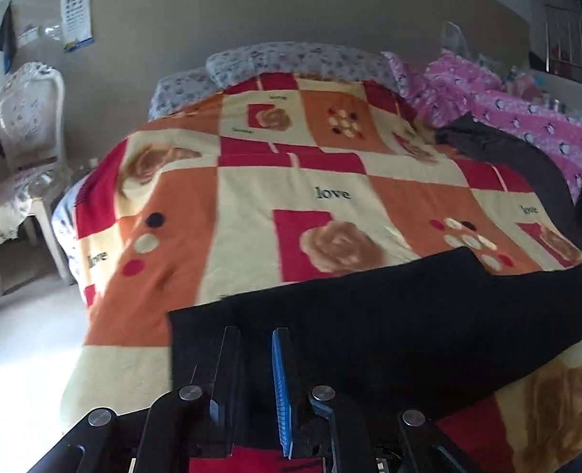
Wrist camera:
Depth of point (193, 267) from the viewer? around 310 millimetres
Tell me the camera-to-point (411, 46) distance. around 1356 millimetres
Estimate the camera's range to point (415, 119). around 1120 millimetres
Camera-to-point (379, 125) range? around 982 millimetres
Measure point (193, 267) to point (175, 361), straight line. around 129 millimetres
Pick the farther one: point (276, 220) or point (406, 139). point (406, 139)
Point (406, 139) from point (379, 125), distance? around 126 millimetres
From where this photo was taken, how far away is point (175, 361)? around 199 millimetres
